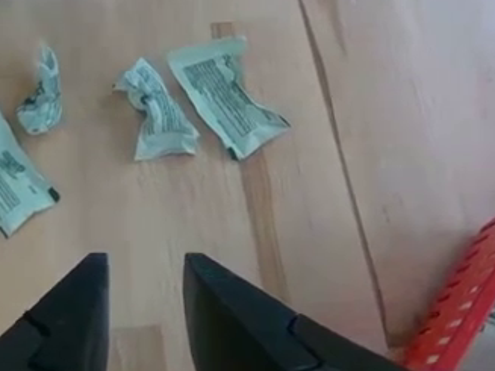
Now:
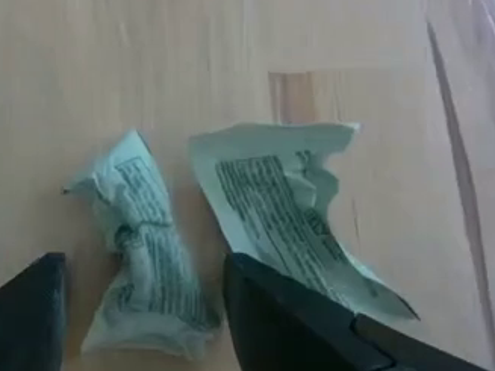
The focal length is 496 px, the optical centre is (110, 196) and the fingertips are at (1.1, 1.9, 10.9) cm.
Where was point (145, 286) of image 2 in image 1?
[159, 119]
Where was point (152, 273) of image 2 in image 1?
[161, 113]
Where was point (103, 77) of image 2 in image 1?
[124, 35]
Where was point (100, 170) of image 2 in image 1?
[129, 73]
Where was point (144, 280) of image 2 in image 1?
[158, 117]
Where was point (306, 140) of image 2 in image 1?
[225, 48]
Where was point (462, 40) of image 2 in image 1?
out of view
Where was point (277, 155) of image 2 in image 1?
[213, 58]
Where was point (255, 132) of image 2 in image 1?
[199, 48]
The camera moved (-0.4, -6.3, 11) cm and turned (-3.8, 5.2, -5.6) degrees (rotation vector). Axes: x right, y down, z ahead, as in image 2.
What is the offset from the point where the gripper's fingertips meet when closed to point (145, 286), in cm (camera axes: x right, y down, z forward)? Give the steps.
Match in image 1: (159, 119)
Lens distortion: small
With the camera's turn undone = (159, 119) rotated by (3.8, -5.2, 5.6) degrees = (123, 88)
Parallax in y = 88 − 286 = -198 px
Pixels from centre = 88 − 196 = -108 px
Depth = (focal length × move down − pixels from centre × move ahead) / parallax = (496 × (-6.3) − (-108) × 11) / (-198) = (-3124.8 − (-1188)) / (-198) = -1936.8 / (-198) = 9.8 cm
Right of the camera = (x − centre x) × depth / focal length = (145 − 110) × 9.8 / 496 = 0.7 cm
Down from the camera = (y − centre y) × depth / focal length = (286 − 196) × 9.8 / 496 = 1.8 cm
From the fingertips = (right, down, depth) − fingertips = (0.7, 1.8, 9.8) − (1.1, 1.9, 10.9) = (-0.4, -0.1, -1.1) cm
Between the fingers? yes
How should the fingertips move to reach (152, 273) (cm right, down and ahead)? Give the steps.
Match in image 1: (161, 113)
Lens distortion: small
With the camera's turn undone = (161, 113) rotated by (3.8, -5.2, 5.6) degrees = (126, 83)
Parallax in y = 83 − 273 = -190 px
Pixels from centre = 83 − 196 = -113 px
Depth = (focal length × move down − pixels from centre × move ahead) / parallax = (496 × (-6.3) − (-113) × 11) / (-190) = (-3124.8 − (-1243)) / (-190) = -1881.8 / (-190) = 9.9 cm
Right of the camera = (x − centre x) × depth / focal length = (152 − 110) × 9.9 / 496 = 0.8 cm
Down from the camera = (y − centre y) × depth / focal length = (273 − 196) × 9.9 / 496 = 1.5 cm
From the fingertips = (right, down, depth) − fingertips = (0.8, 1.5, 9.9) − (1.1, 1.9, 10.9) = (-0.3, -0.4, -1.0) cm
Between the fingers? yes
